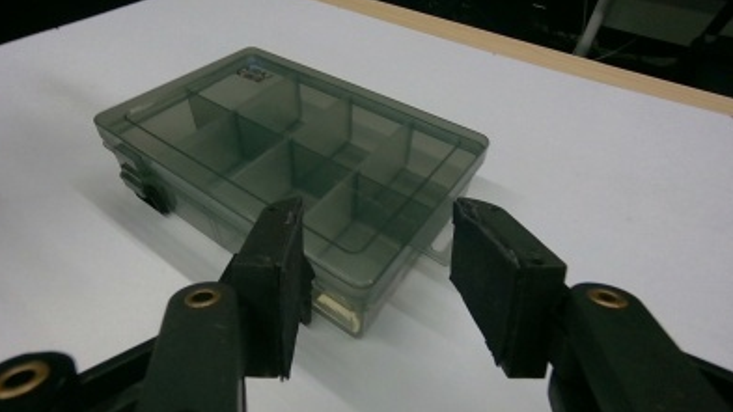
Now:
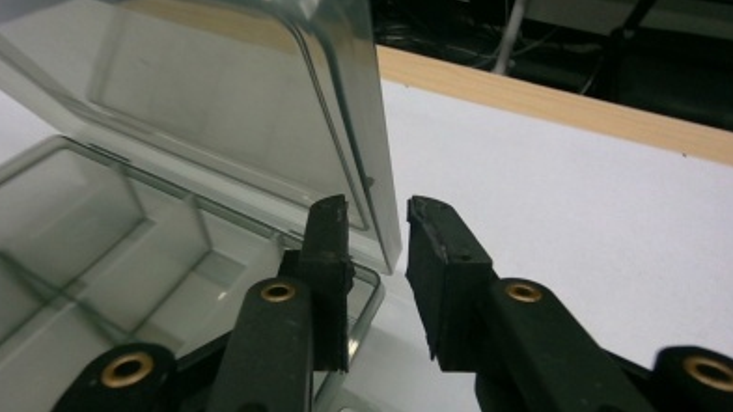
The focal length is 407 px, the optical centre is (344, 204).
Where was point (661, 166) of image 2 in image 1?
[710, 124]
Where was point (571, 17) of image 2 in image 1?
[652, 27]
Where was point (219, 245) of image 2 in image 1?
[356, 138]
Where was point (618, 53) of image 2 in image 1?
[697, 58]
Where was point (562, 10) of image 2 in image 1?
[643, 19]
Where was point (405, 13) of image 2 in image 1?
[479, 17]
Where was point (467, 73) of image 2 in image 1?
[545, 51]
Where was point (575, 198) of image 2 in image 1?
[630, 138]
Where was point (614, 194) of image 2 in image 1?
[664, 139]
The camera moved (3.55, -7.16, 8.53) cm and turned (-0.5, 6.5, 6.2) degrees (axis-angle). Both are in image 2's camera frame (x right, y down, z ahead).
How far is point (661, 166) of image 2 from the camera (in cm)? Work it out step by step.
Same point in image 1: (710, 124)
Lens distortion: small
With the camera's turn undone = (710, 124) rotated by (0.5, -6.5, -6.2) degrees = (625, 94)
Shift in y = 94 − 166 = -72 px
Pixels from centre = 94 − 204 = -110 px
Depth = (focal length × move down − pixels from centre × move ahead) / shift = (407 × (-7.16) − (-110) × 8.53) / (-72) = (-2914.12 − (-938.3)) / (-72) = -1975.82 / (-72) = 27.4 cm
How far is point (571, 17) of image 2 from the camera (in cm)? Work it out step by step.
Same point in image 1: (652, 27)
Lens distortion: small
With the camera's turn undone = (652, 27) rotated by (0.5, -6.5, -6.2) degrees = (567, 8)
Shift in y = 8 − 17 = -9 px, too small to triangulate
Depth ≈ 136.7 cm
